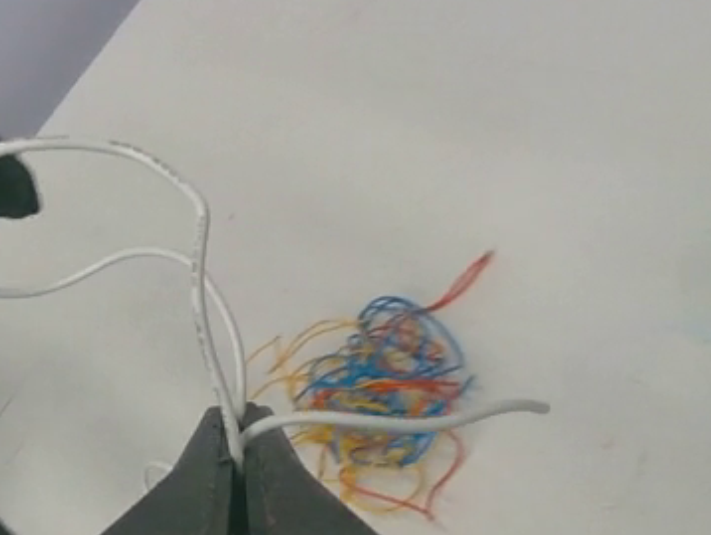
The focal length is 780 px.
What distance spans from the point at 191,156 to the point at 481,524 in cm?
37.4

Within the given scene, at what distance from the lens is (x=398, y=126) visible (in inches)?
21.71

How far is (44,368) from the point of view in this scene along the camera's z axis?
1.833 ft

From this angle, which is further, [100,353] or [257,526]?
[100,353]

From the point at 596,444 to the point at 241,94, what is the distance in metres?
0.398

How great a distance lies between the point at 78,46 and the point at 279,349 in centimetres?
51.8

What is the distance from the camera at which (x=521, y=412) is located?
0.409 meters

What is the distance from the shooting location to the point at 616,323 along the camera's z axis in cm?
41.7

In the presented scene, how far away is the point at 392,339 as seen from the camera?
459 mm

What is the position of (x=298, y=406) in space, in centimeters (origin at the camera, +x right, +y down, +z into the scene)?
(-3.4, 8.3, 45.8)

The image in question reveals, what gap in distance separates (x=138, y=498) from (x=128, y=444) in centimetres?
4.0

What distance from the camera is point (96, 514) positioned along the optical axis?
1.598 feet

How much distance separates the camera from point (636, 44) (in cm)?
50.9

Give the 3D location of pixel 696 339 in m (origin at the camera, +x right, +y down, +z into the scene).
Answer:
(0.163, 0.036, 0.398)

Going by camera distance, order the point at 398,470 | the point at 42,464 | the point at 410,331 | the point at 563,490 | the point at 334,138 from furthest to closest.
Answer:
the point at 334,138
the point at 42,464
the point at 410,331
the point at 398,470
the point at 563,490

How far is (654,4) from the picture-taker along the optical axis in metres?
0.521

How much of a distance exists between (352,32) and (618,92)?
0.218 metres

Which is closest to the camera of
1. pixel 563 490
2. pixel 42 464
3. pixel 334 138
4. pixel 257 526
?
pixel 257 526

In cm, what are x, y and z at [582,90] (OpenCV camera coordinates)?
(13.7, -10.7, 50.6)

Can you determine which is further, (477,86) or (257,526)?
(477,86)

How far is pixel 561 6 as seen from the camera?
0.551 metres

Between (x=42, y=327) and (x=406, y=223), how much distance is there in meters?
0.298
